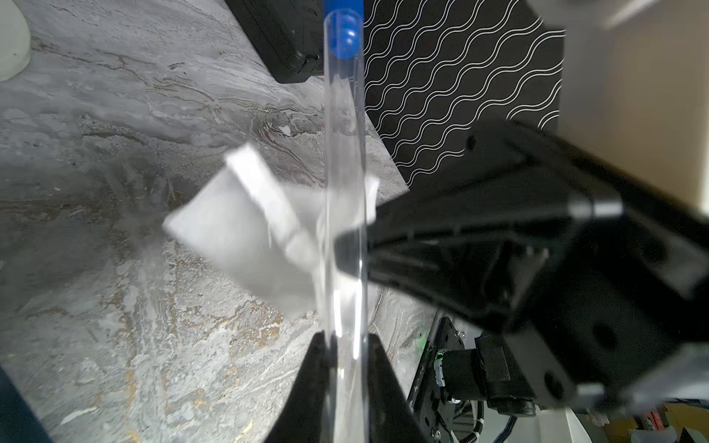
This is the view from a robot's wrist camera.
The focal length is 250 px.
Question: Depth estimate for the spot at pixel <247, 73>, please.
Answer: 14.3 inches

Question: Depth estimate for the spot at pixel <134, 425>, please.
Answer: 6.4 inches

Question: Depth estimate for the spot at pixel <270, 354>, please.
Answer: 9.4 inches

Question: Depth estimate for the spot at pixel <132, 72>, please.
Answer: 9.7 inches

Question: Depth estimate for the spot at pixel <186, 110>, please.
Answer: 10.7 inches

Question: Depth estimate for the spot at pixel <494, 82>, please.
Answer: 19.8 inches

